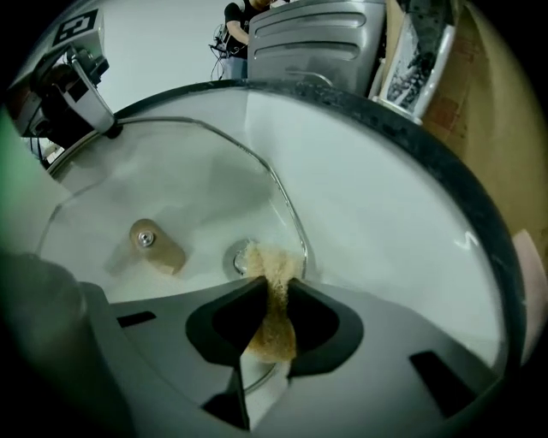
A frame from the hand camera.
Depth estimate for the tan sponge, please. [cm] About 10.6 cm
